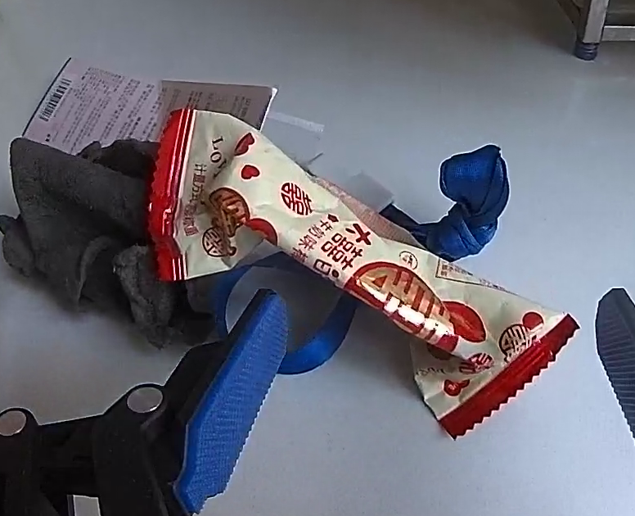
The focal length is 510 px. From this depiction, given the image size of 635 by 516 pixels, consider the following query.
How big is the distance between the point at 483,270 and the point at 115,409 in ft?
0.403

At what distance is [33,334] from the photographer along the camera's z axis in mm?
176

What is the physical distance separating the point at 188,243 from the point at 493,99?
150 millimetres

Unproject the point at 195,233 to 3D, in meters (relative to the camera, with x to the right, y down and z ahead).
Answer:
(-0.032, -0.006, 0.131)

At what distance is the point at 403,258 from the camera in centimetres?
12.9

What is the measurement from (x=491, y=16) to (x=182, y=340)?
0.752ft

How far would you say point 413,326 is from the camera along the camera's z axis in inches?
4.69

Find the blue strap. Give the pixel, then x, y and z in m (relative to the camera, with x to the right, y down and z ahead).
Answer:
(466, 194), at (0.042, -0.018, 0.138)

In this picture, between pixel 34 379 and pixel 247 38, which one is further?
pixel 247 38

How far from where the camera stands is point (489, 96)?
0.209 metres

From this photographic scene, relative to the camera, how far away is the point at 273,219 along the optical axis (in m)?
0.116

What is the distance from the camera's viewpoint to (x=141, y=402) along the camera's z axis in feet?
0.275

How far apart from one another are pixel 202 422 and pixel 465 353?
69 mm

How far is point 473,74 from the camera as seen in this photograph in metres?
0.218

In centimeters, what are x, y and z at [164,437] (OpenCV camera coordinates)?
(-2.7, 3.1, 8.0)

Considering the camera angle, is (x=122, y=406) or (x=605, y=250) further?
(x=605, y=250)

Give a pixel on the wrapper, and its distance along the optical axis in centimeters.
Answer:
(357, 244), 12.4 centimeters

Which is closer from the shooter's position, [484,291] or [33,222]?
[484,291]

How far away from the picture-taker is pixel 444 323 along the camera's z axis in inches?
4.76
